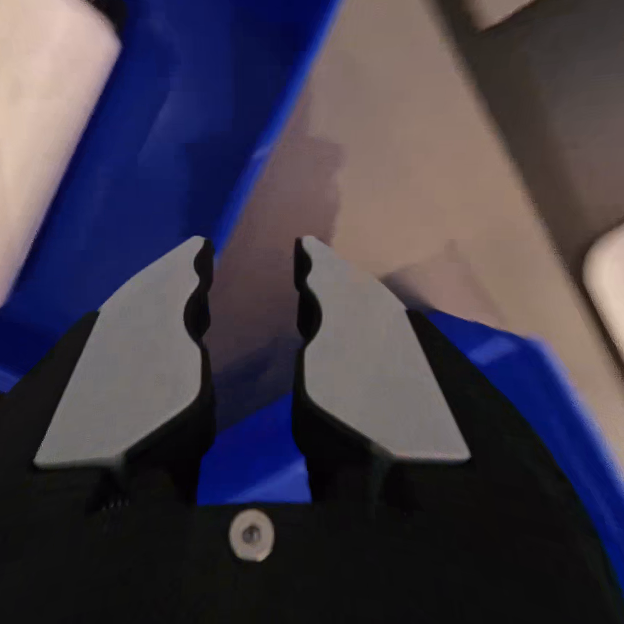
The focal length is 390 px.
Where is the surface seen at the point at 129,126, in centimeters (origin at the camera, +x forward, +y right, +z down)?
(23.1, -12.4, -12.5)

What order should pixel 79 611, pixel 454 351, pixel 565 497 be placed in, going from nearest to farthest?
pixel 79 611 → pixel 565 497 → pixel 454 351

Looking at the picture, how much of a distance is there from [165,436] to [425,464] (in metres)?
0.044

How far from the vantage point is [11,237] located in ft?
0.655

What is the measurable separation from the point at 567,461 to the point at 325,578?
0.257 metres

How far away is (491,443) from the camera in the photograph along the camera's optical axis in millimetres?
74

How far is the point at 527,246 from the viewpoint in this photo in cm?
29.2

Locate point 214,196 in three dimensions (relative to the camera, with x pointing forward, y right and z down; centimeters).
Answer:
(25.1, -6.9, -8.1)

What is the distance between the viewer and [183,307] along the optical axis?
0.306ft

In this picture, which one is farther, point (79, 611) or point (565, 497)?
point (565, 497)

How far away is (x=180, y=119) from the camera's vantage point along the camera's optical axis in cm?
23.4

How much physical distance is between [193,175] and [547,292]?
0.263 m

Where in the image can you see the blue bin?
(296,63)

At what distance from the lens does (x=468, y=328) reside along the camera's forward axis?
238 mm

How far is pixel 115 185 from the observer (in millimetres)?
241

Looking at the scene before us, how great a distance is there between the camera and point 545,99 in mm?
262

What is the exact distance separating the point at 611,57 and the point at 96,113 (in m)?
0.336
